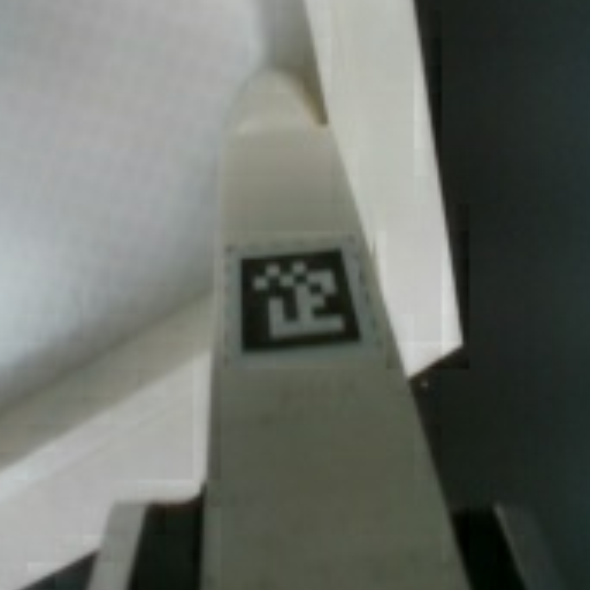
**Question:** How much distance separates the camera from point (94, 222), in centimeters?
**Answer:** Its depth is about 18.6 centimeters.

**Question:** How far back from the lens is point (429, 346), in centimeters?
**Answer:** That's 17.3 centimeters.

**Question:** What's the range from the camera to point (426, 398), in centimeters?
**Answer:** It's about 21.2 centimeters away.

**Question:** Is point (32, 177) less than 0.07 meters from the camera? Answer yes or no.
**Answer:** No

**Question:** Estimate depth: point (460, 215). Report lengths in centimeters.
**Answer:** Looks like 19.3 centimeters.

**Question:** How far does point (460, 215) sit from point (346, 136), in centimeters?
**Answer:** ~5.9 centimeters

